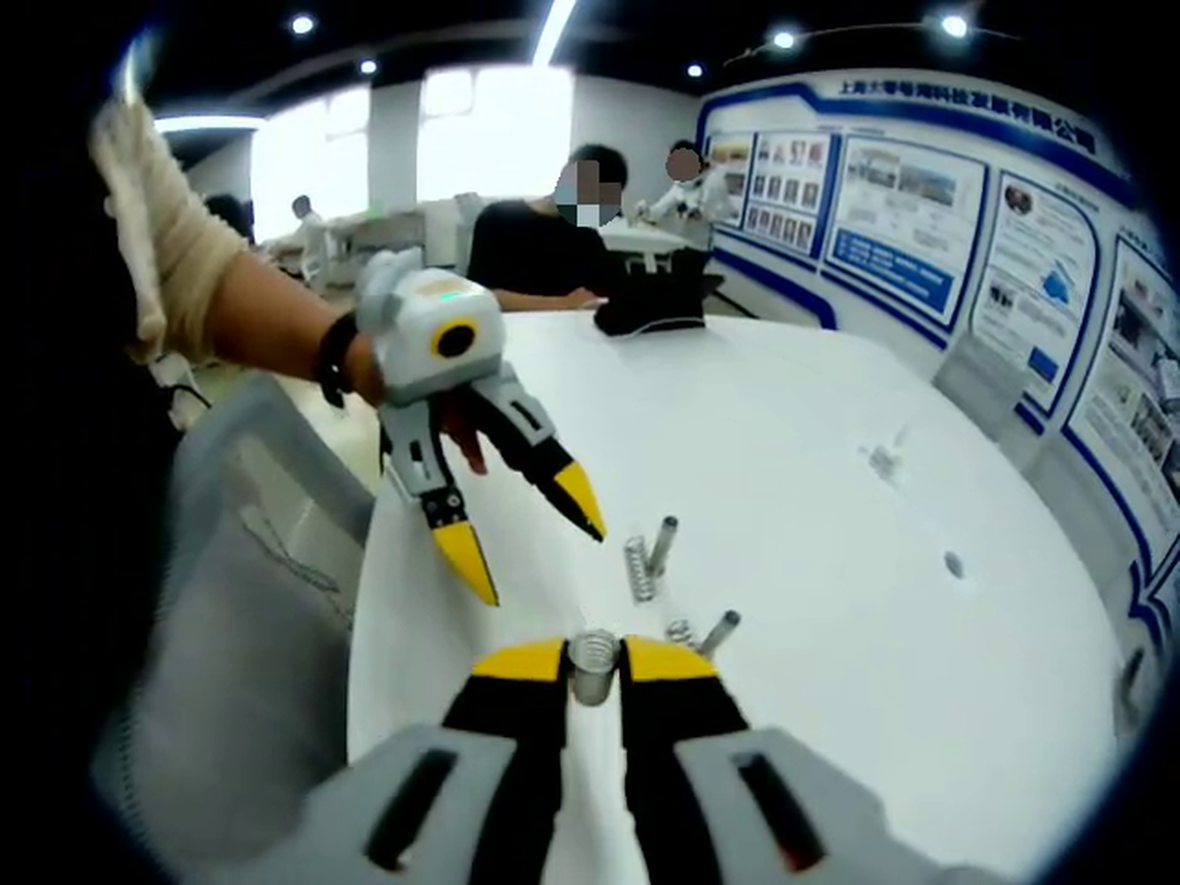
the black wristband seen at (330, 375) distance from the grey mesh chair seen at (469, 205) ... 207.1 centimeters
